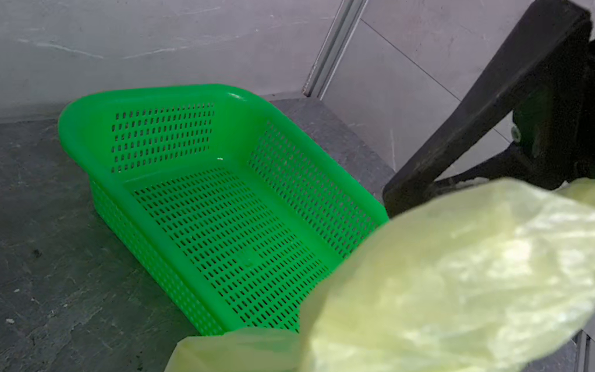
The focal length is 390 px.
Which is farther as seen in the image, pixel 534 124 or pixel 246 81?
pixel 246 81

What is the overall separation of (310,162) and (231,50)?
0.888ft

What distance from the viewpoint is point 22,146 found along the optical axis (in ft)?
1.586

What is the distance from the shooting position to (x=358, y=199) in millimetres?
512

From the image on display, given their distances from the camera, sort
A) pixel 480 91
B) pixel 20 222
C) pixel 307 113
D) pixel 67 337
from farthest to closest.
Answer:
pixel 307 113 > pixel 20 222 > pixel 67 337 > pixel 480 91

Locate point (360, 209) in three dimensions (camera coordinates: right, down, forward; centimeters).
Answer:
(8.7, 3.0, 51.3)

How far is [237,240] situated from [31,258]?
19.3cm

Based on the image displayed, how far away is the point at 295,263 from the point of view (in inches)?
19.97

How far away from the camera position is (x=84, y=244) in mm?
423

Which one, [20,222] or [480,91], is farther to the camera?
[20,222]

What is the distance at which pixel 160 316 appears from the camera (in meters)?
0.396

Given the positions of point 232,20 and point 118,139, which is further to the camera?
point 232,20

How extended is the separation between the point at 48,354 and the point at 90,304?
49mm

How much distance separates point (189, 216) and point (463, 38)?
579mm

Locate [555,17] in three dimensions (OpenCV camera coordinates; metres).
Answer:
(0.074, -0.045, 0.102)

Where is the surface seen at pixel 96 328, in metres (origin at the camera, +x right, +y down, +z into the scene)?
(-0.169, 0.117, 0.370)

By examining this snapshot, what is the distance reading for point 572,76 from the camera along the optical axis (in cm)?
10.9

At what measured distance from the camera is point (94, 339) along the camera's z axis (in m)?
0.361

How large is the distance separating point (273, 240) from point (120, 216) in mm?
184

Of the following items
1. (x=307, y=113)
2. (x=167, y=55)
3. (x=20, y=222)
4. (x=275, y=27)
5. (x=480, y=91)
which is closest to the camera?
(x=480, y=91)

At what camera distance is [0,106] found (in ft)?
1.677

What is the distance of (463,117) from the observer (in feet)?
0.347

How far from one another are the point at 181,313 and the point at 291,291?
0.408ft
